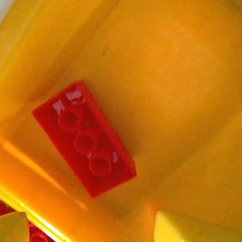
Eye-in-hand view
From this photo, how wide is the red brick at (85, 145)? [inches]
1.3 in.
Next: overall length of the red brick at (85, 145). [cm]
6.2 cm.
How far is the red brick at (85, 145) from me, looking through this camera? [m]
0.132 m.
